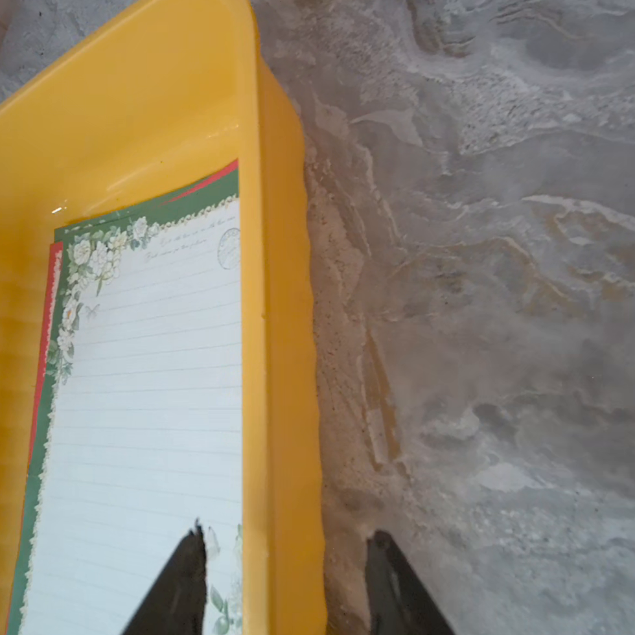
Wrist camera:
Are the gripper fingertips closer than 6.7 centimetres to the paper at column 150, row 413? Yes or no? no
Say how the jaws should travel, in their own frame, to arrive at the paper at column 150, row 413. 7.3 centimetres to the left / 5.5 centimetres down / 11.5 centimetres forward
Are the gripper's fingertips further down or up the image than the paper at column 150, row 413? down
